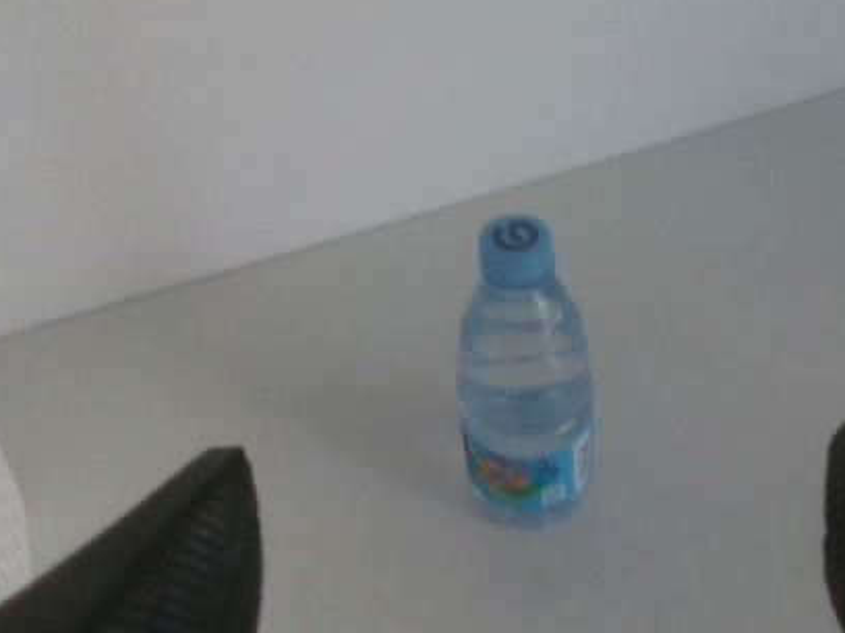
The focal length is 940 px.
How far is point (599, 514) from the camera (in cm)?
47.3
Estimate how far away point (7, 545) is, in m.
0.42
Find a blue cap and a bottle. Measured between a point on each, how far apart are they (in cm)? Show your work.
Blue cap: pixel (514, 236), depth ≈ 39.9 cm
Bottle: pixel (525, 365), depth ≈ 41.7 cm
Gap in the image plane ≈ 5.7 cm
Depth gap = 41.7 − 39.9 = 1.8 cm
Straight-line distance = √(gap in the image plane² + depth gap²) = √(5.7² + 1.8²) = 6.0 cm
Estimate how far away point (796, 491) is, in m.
0.48
